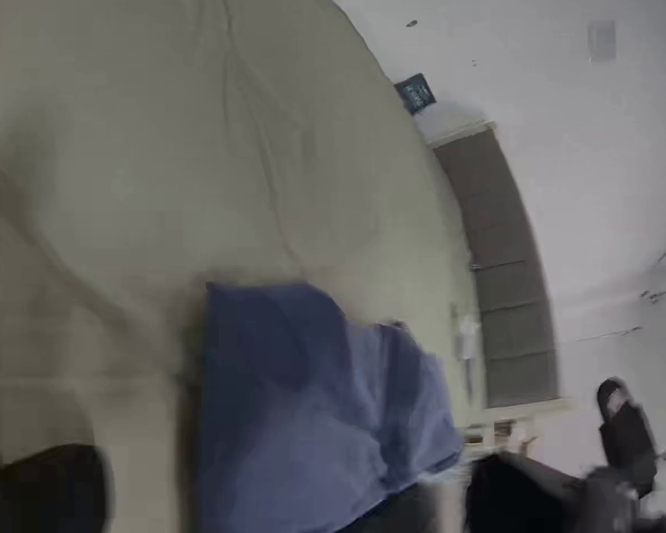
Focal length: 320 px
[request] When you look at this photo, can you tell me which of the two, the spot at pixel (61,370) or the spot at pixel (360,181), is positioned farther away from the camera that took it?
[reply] The spot at pixel (360,181)
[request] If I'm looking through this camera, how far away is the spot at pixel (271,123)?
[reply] 9.2 inches
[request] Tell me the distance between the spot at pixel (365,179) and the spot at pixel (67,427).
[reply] 15.0 inches
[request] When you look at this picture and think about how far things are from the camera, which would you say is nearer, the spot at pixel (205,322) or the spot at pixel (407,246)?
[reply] The spot at pixel (205,322)
